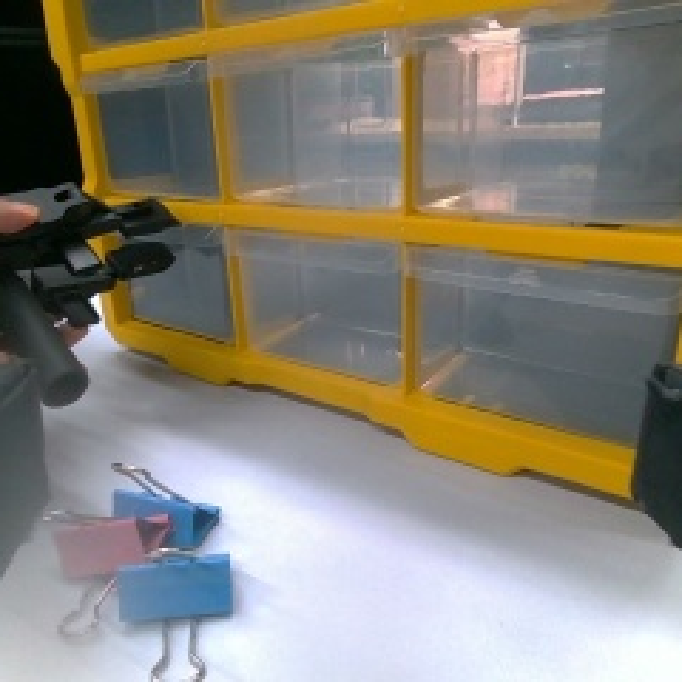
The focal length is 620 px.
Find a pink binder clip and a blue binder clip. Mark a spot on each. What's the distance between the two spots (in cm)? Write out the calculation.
Pink binder clip: pixel (98, 544), depth ~ 25.2 cm
Blue binder clip: pixel (194, 518), depth ~ 26.2 cm
Offset in the image plane ~ 3.9 cm
Depth offset = 26.2 - 25.2 = 1.0 cm
Straight-line distance = sqrt(offset in the image plane**2 + depth offset**2) = sqrt(3.9**2 + 1.0**2) = 4.0 cm
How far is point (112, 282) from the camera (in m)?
0.347
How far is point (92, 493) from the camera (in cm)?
30.7
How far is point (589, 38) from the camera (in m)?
0.223
